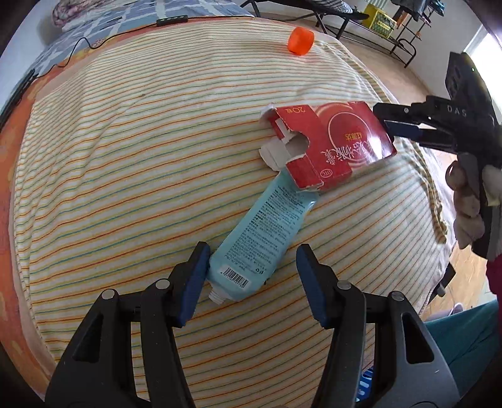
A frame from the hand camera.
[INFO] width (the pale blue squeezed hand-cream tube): 3 cm.
